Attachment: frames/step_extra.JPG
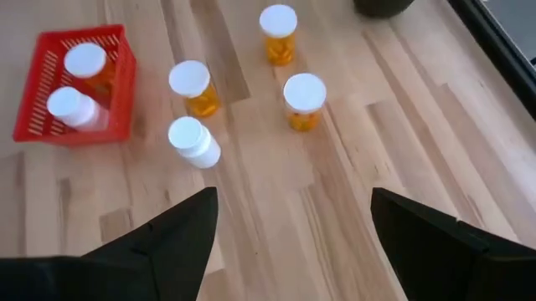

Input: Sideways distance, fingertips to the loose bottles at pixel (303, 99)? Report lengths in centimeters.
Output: Right 2.1 cm
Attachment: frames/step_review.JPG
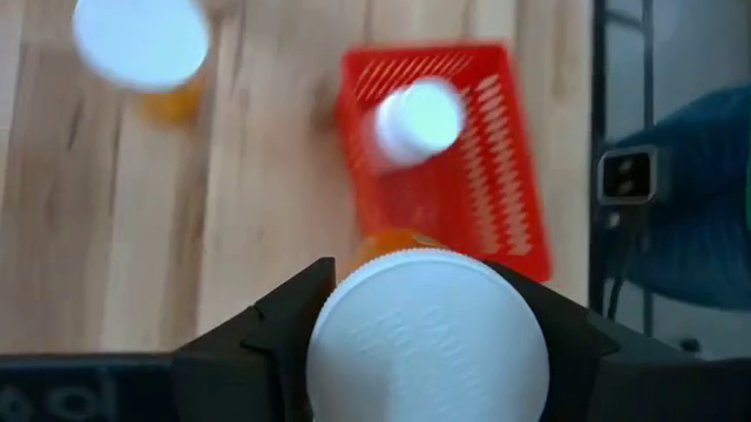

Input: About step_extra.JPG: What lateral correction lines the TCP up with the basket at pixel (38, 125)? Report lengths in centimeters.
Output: Left 29.3 cm
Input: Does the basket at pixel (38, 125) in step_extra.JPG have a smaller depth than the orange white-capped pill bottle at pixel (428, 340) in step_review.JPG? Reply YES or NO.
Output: NO
